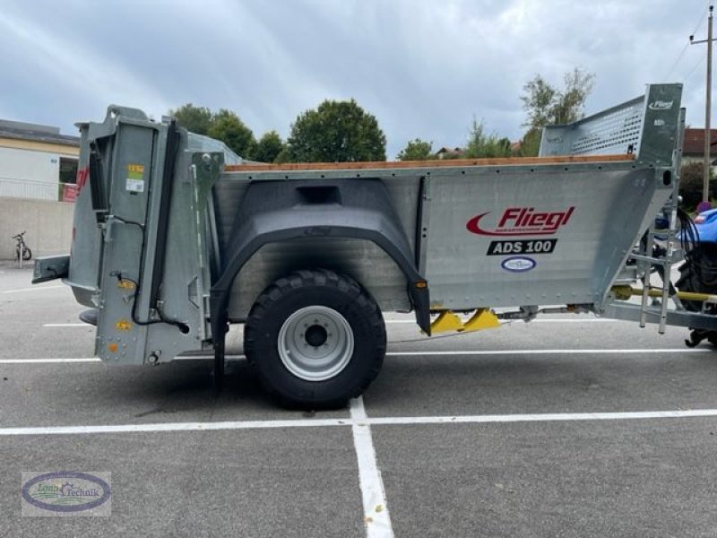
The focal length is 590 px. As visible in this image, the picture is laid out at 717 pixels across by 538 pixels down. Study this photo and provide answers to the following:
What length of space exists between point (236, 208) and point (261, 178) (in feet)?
1.10

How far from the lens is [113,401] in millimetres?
4738

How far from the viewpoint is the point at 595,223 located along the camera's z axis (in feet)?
15.7

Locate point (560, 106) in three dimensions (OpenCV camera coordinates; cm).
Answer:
(1482, -1193, 4309)

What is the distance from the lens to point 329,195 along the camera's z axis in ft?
14.4

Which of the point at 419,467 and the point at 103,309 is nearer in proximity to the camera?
the point at 419,467

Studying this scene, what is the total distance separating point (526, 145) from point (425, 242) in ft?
96.2

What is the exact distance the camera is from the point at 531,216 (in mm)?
4688

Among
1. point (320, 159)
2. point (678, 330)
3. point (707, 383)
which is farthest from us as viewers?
point (320, 159)

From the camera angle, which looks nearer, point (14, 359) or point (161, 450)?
point (161, 450)

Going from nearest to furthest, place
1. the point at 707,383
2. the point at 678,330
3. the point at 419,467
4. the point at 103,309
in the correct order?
1. the point at 419,467
2. the point at 103,309
3. the point at 707,383
4. the point at 678,330

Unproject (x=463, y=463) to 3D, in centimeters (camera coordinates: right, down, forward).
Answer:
(65, 119, 361)

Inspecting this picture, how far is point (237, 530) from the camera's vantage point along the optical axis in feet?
9.44

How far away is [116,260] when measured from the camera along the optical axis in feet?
13.9

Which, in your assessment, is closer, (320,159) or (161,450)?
(161,450)

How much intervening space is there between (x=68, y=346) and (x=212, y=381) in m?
2.46

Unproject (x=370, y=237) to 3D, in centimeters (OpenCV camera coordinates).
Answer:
(8, -22, 410)

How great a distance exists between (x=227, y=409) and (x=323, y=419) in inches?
31.2

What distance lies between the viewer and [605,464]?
3592 mm

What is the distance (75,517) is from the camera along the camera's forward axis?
298 cm

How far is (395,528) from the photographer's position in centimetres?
289

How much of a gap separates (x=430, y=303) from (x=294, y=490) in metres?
2.05

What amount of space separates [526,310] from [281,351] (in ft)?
7.08
